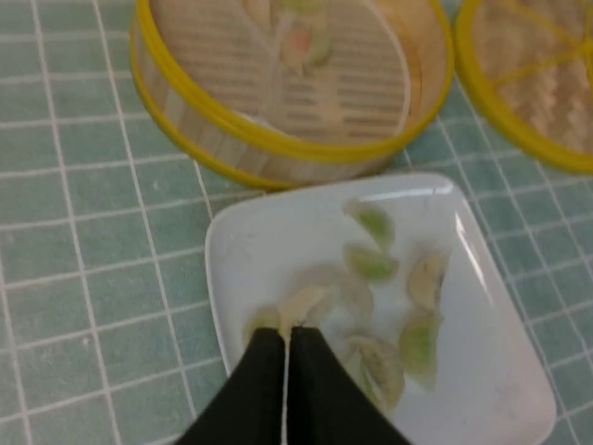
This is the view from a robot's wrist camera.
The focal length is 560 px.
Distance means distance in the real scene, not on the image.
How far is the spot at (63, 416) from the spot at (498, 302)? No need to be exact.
0.33 m.
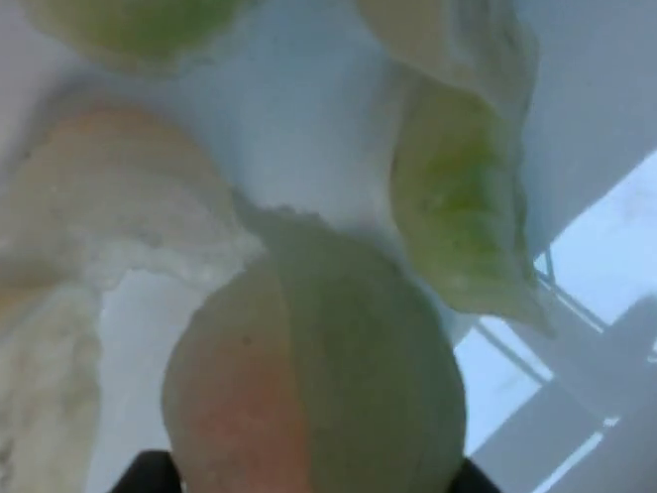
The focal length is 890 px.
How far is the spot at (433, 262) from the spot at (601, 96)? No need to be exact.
0.05 m.
